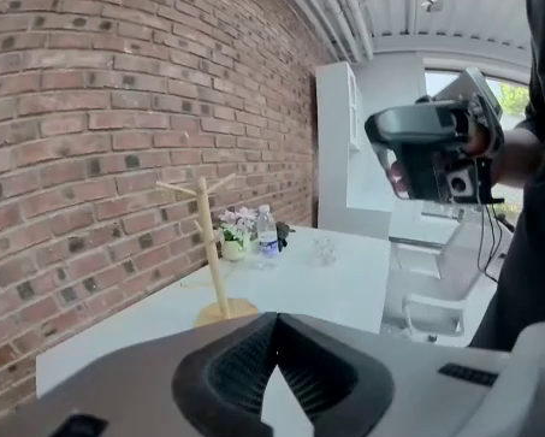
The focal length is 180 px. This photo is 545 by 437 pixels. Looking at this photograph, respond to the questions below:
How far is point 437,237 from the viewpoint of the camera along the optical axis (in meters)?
2.186

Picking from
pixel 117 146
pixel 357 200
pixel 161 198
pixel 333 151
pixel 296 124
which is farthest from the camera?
pixel 357 200

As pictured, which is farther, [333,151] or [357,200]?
[357,200]

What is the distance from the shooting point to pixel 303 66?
3.949ft

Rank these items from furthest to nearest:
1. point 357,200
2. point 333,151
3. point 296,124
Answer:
point 357,200, point 333,151, point 296,124

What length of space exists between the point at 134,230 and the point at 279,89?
3.492 ft

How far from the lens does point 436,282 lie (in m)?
0.856

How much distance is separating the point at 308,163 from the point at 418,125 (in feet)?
4.602

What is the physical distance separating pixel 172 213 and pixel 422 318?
44.63 inches

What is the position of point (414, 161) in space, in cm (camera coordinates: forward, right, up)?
(13.8, 12.8, 5.3)

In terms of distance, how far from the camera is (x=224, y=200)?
74.6 centimetres

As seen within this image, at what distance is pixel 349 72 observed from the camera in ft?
3.845

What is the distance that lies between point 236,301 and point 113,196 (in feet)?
1.427

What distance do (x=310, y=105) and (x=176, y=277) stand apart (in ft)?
5.061

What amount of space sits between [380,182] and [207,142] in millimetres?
2340

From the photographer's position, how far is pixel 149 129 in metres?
0.454

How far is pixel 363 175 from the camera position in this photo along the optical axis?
230.5 cm

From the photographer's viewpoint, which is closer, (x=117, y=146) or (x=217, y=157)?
(x=117, y=146)

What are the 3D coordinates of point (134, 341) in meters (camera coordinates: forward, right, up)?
(0.321, -0.332, -0.289)

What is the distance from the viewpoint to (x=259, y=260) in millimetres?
695

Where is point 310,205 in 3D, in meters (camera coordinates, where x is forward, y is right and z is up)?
(1.589, 0.340, 0.119)

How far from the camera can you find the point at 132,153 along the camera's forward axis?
1.401 feet

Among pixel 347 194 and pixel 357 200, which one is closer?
pixel 347 194
